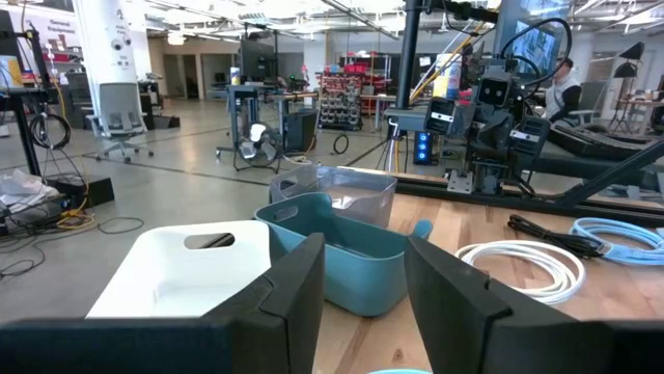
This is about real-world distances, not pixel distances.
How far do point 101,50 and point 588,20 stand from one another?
553.2 centimetres

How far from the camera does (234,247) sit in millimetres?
395

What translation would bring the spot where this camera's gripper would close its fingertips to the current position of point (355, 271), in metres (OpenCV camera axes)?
(0.011, 0.066, 0.245)

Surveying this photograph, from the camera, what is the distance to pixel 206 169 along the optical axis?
3.248 m

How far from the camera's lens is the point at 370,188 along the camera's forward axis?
572mm

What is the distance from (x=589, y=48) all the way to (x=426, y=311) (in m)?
5.287

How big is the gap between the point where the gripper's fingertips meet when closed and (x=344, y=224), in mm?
385

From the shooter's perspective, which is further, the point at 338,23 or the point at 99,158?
the point at 338,23

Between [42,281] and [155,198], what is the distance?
100.6 centimetres

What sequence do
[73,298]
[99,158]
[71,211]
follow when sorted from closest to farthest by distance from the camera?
1. [73,298]
2. [71,211]
3. [99,158]

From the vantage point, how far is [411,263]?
9.7 centimetres

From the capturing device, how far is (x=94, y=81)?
3.494m

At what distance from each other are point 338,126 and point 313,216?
14.071 feet

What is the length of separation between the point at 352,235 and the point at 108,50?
416.5cm

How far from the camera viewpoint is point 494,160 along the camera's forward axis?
66.1 centimetres

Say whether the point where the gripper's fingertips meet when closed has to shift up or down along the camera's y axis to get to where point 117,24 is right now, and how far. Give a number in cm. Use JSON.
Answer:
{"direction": "up", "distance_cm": 177.3}

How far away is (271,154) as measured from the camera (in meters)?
3.505

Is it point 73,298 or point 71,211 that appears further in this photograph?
point 71,211

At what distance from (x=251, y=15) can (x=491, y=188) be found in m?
4.944

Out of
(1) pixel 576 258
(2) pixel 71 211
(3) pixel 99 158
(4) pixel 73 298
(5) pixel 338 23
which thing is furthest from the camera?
(5) pixel 338 23

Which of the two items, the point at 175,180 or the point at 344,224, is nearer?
the point at 344,224

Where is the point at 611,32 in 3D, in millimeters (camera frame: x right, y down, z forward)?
(3280, -1869, 3941)

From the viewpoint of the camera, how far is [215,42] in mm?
5016

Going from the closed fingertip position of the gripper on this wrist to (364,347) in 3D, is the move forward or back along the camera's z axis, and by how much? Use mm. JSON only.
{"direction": "forward", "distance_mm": 225}

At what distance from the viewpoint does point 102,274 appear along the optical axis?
5.915 feet

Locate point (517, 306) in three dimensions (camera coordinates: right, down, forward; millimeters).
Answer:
(34, 21, 62)

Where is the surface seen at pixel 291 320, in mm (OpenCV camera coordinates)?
(-8, 24, 62)
